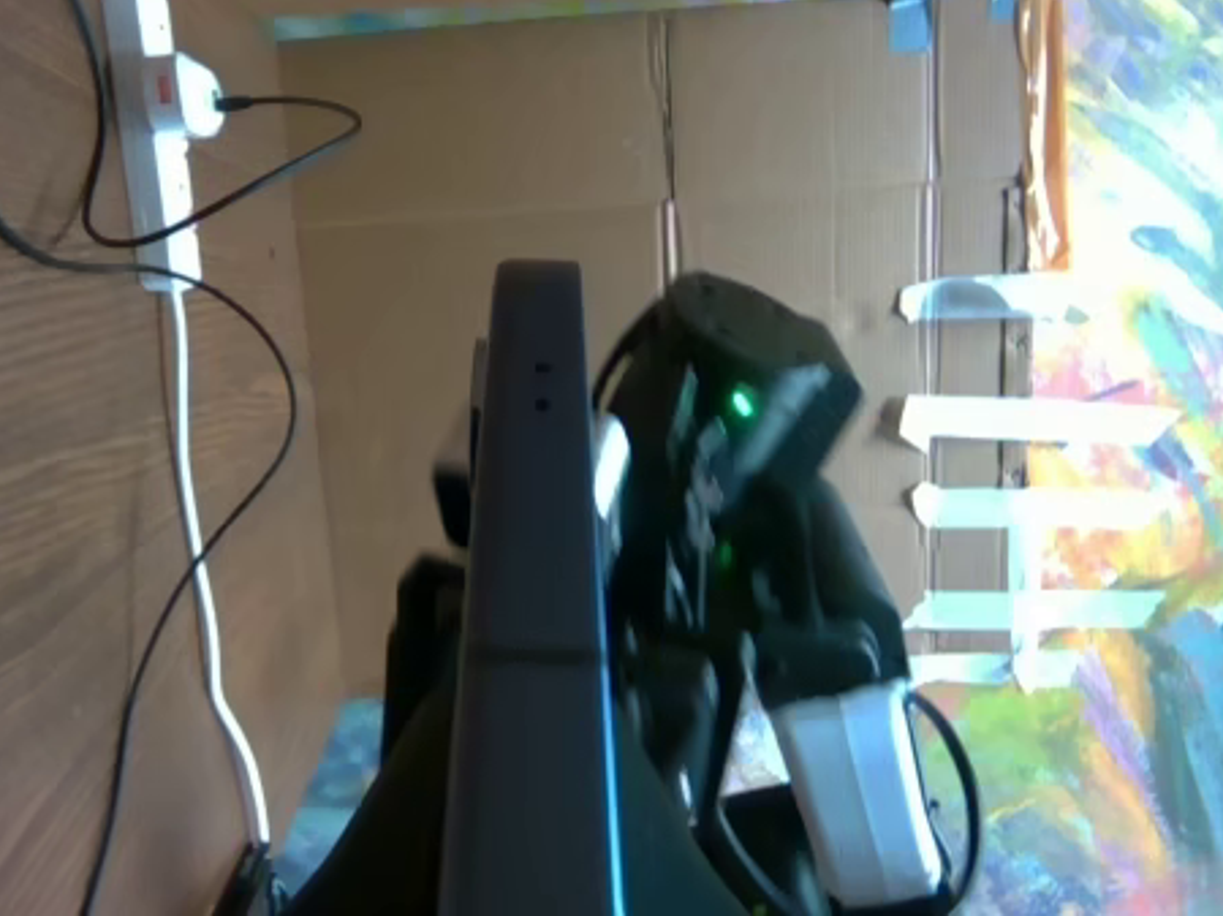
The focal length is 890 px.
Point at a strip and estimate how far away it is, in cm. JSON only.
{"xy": [971, 417], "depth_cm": 107.9}
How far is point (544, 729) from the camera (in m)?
0.071
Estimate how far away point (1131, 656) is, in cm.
112.8
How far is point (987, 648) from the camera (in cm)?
112.6
